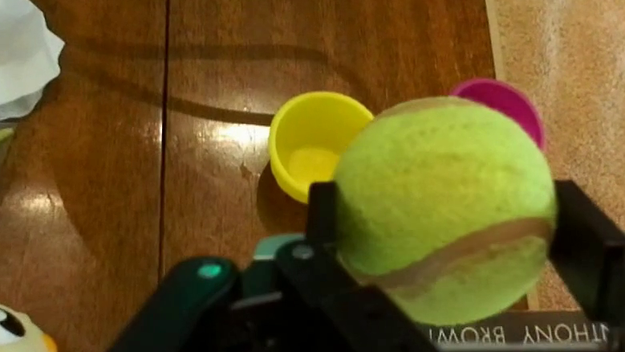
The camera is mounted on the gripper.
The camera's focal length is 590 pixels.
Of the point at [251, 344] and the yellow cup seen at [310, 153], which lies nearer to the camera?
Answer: point at [251, 344]
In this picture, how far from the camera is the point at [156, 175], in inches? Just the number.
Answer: 12
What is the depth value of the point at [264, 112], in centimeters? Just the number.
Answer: 33
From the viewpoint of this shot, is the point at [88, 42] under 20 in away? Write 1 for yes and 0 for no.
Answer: 1
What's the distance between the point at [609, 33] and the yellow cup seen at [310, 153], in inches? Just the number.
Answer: 9
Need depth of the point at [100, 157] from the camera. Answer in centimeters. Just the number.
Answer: 30
